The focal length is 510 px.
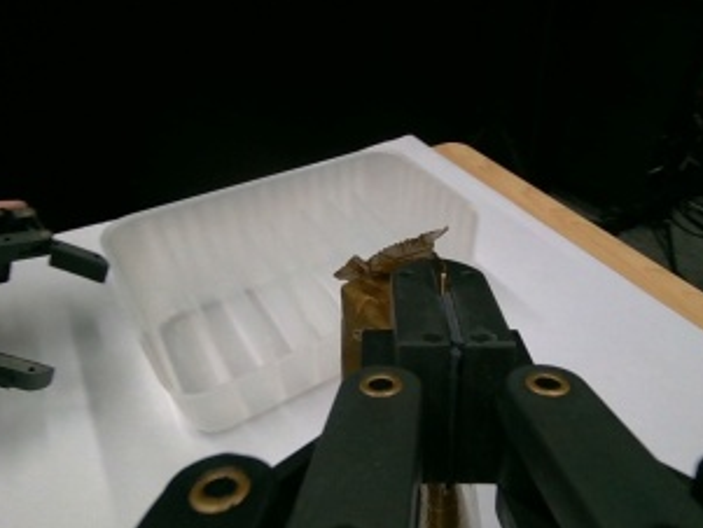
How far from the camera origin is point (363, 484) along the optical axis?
53mm

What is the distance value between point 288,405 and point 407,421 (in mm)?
293

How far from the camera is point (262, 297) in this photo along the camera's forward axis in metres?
0.424

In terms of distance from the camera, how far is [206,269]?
1.329 feet

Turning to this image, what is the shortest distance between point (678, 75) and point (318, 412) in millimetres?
1409

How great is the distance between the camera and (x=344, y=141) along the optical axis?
4.265 feet

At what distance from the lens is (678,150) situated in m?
1.501

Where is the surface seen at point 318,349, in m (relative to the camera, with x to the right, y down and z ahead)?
(-0.020, 0.053, 0.319)

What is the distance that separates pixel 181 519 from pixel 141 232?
1.127ft

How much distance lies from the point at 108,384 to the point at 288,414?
132 mm

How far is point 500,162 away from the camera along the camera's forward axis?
1505 millimetres

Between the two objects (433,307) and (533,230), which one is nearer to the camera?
(433,307)

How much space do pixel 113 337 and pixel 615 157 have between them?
1.517 meters

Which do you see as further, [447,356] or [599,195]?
[599,195]

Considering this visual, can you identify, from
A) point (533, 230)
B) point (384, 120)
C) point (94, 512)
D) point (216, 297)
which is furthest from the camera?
point (384, 120)

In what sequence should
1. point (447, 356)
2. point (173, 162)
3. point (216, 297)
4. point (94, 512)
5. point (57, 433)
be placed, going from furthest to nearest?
point (173, 162) → point (216, 297) → point (57, 433) → point (94, 512) → point (447, 356)

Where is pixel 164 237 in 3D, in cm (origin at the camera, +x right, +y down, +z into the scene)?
(-13.4, -1.9, 37.8)

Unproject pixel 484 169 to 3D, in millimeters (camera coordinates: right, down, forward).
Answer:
(164, -116, 612)

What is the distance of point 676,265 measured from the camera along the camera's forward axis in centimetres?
140.3

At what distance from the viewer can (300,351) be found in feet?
1.016

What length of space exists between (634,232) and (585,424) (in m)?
1.698

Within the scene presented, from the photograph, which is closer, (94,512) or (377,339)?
(377,339)

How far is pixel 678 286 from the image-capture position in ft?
1.441
